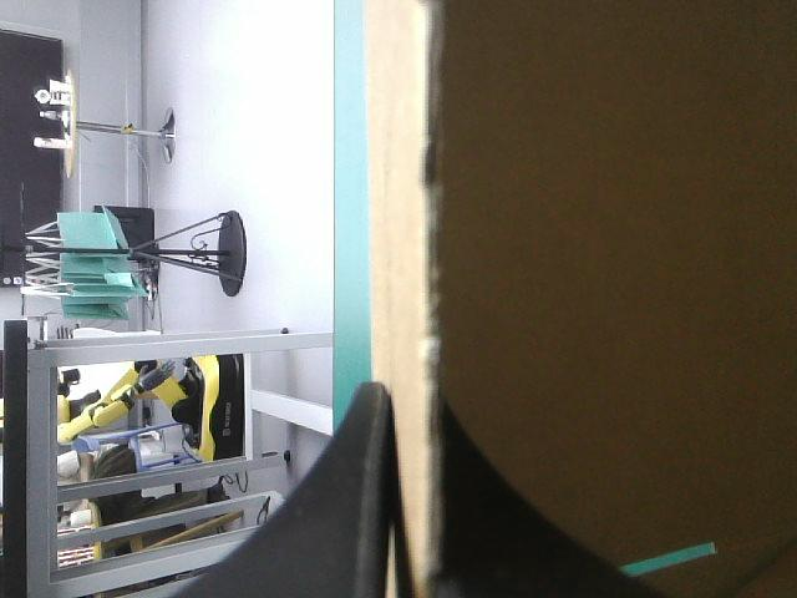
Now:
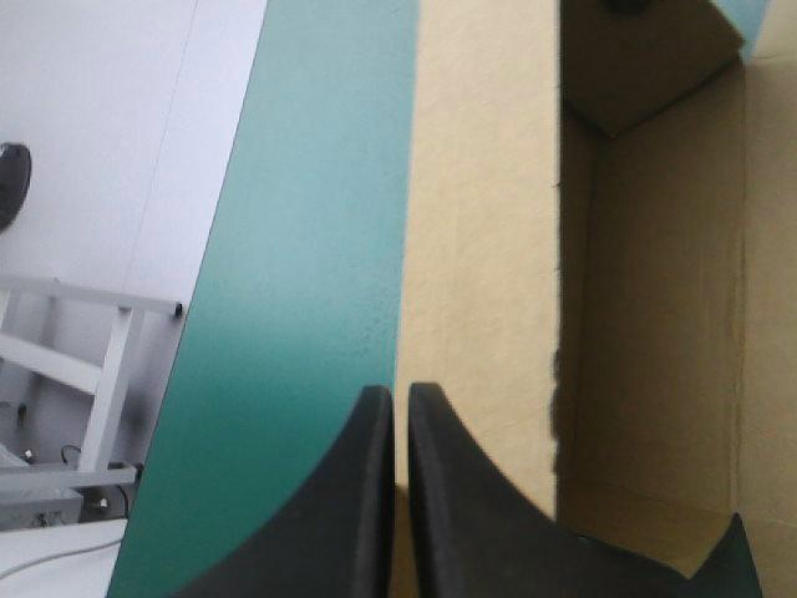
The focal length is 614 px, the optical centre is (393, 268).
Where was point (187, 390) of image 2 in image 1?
hidden
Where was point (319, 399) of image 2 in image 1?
hidden
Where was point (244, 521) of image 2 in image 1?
out of view
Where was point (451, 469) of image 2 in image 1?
on the gripper
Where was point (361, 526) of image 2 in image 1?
on the gripper
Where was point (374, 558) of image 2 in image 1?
on the gripper
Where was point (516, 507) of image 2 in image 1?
on the gripper
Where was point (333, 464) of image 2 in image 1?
on the gripper
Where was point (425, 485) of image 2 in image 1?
on the gripper
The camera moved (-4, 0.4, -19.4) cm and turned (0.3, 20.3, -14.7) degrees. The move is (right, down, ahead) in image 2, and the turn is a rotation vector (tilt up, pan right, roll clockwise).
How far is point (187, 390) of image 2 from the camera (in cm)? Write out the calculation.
Same point in image 1: hidden, so can't triangulate
Estimated depth ~ 67.4 cm
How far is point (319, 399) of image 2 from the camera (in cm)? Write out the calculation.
Same point in image 1: hidden, so can't triangulate
Estimated depth ~ 55.6 cm
